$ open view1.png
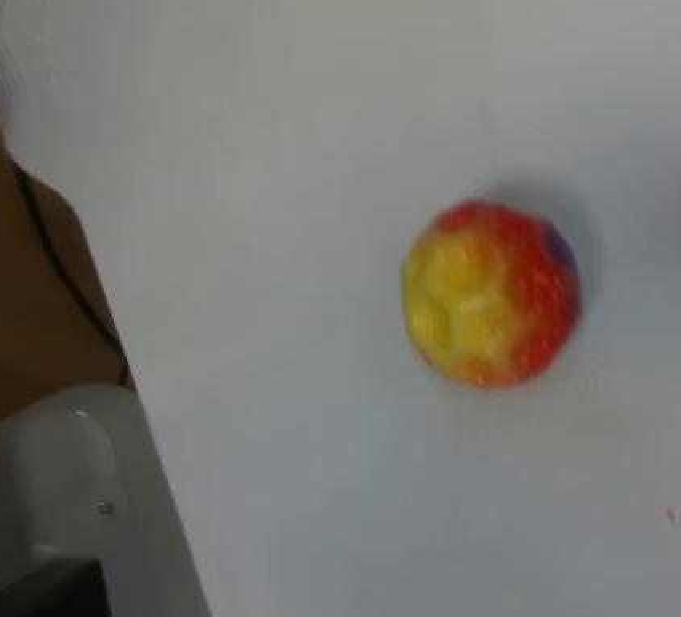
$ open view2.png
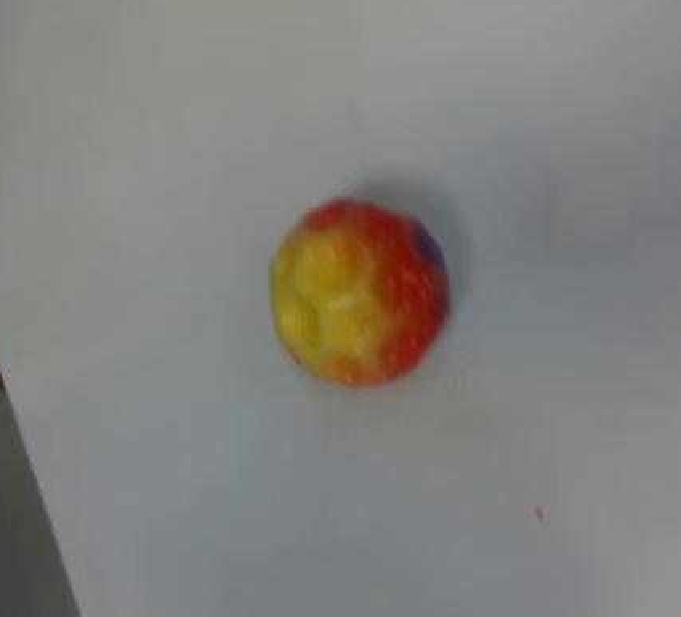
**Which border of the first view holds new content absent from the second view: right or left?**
Left

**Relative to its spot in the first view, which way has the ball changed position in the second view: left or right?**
Left

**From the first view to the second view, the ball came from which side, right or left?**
Right

